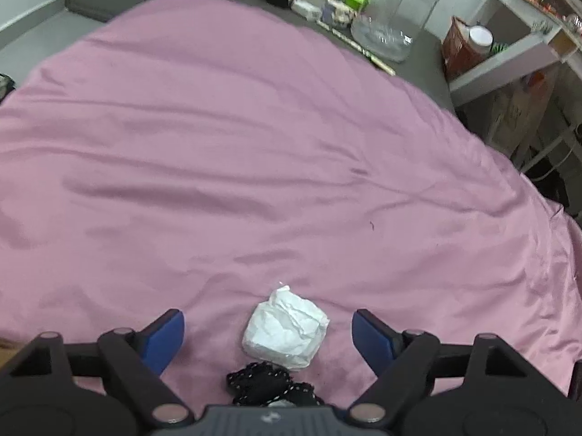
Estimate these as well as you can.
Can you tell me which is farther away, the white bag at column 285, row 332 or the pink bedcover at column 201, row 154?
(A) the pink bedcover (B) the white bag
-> A
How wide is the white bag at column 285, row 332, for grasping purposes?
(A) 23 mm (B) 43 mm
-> B
